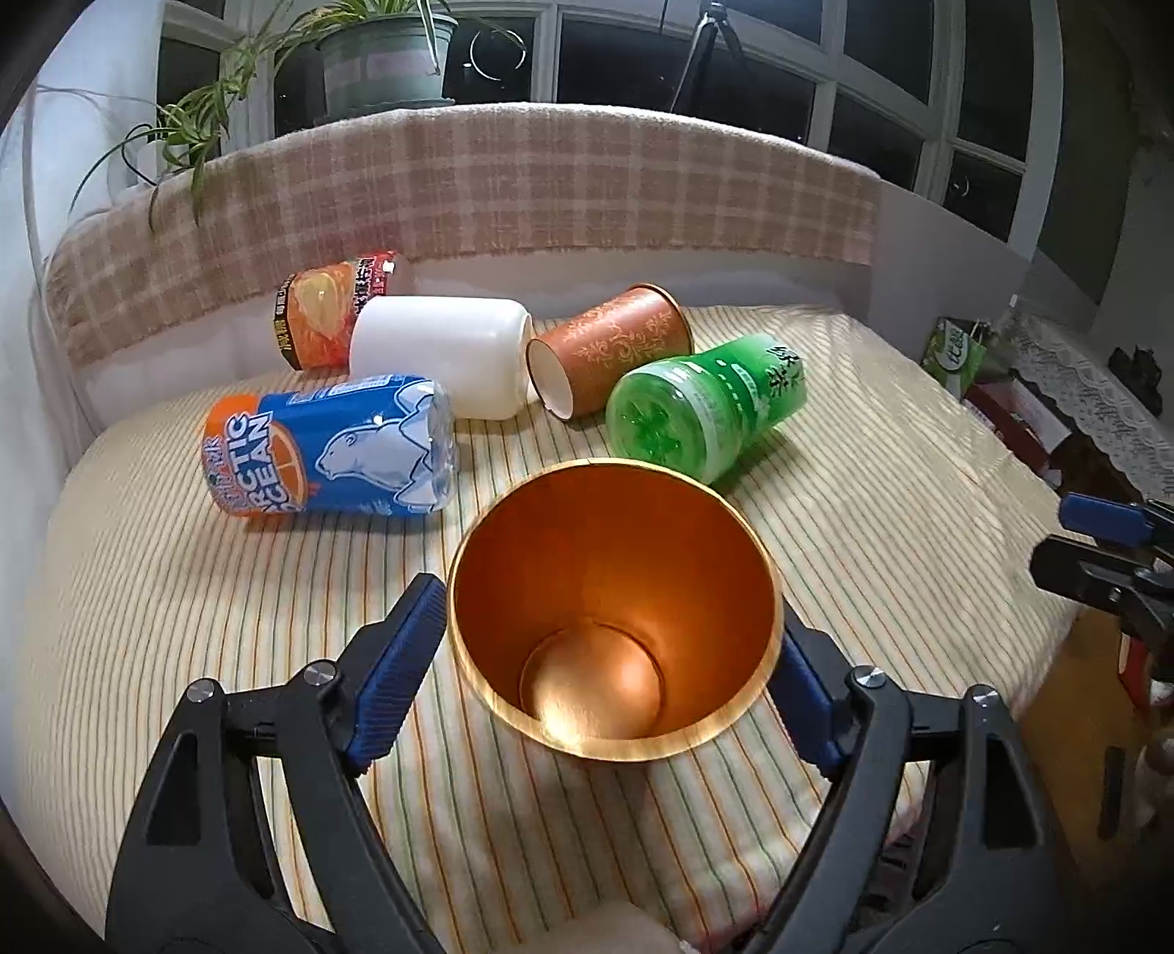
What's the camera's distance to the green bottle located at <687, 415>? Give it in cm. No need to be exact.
19cm

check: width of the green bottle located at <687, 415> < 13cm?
yes

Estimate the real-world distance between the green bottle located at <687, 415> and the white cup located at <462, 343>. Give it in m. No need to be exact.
0.12m

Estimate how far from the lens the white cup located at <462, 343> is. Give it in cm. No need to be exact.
23cm

